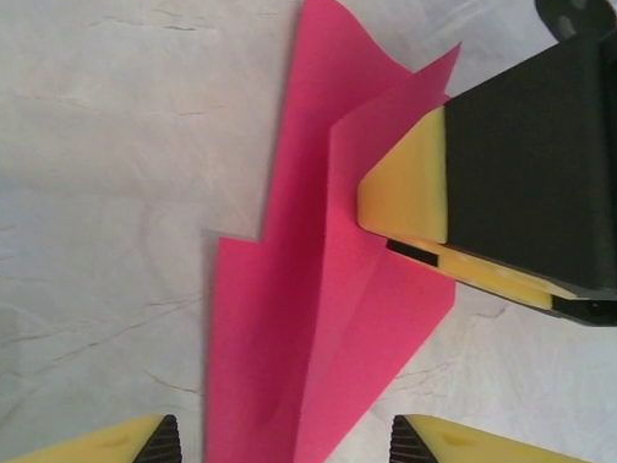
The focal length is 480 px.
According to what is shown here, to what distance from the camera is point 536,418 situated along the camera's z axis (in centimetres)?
22.1

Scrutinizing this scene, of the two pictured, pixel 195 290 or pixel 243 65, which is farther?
pixel 243 65

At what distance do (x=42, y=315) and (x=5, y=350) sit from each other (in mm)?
11

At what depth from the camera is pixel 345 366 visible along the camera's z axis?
159 millimetres

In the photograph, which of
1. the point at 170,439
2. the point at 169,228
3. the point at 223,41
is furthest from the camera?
the point at 223,41

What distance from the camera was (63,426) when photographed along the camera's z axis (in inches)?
4.17

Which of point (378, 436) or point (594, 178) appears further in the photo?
point (378, 436)

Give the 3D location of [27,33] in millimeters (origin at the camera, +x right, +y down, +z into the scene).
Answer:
(-71, -50, 120)

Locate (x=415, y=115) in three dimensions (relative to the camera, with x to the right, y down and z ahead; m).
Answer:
(0.041, -0.044, 0.189)

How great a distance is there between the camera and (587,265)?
100 millimetres

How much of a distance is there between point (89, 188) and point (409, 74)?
14.5cm

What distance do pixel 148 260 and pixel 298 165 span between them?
61 millimetres

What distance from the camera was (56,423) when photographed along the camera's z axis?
105mm

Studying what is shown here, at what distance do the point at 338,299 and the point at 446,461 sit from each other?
8.3cm

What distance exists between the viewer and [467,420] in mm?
192

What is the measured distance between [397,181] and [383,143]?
0.132 ft

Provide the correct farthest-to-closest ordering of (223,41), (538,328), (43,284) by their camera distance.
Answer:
(538,328)
(223,41)
(43,284)

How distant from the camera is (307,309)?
0.15 m

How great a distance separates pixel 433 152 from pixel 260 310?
6.7cm

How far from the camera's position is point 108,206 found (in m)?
0.12

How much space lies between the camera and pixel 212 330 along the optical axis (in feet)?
0.44

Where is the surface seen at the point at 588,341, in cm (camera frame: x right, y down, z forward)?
(15.1, 5.9, 26.3)

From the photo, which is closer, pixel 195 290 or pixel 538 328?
pixel 195 290
